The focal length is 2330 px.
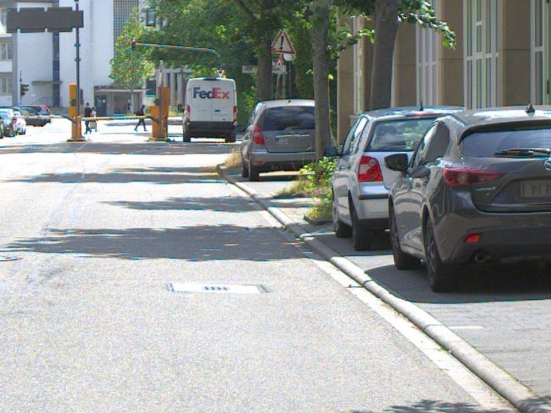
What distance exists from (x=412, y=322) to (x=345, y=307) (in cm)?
116

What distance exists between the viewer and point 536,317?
1639 centimetres

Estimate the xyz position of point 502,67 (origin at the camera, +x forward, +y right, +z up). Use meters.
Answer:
(43.33, 4.20, 2.56)

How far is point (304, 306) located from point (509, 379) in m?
4.99

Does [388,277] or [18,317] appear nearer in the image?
[18,317]

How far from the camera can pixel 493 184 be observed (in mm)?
18138

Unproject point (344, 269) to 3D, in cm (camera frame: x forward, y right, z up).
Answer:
(2223, 66, -60)

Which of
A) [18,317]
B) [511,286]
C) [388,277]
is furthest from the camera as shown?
[388,277]

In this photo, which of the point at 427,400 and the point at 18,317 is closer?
the point at 427,400

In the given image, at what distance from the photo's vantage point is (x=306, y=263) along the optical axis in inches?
899

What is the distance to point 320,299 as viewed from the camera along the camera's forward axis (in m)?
18.7

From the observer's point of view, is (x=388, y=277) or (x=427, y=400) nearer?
(x=427, y=400)

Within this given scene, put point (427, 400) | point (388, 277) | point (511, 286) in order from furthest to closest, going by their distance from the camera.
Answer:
point (388, 277) > point (511, 286) > point (427, 400)

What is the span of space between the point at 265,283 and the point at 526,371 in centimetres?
677

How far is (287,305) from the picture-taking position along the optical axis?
17852 mm

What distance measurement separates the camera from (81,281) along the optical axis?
65.6ft

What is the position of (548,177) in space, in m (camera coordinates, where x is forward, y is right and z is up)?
(18.15, 2.10, 0.22)

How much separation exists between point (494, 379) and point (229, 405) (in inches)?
81.6

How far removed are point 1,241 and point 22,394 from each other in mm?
13757

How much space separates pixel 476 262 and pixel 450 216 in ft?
2.69

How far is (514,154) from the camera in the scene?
1856 centimetres

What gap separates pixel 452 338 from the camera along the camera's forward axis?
15307mm

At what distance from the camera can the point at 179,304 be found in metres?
17.8
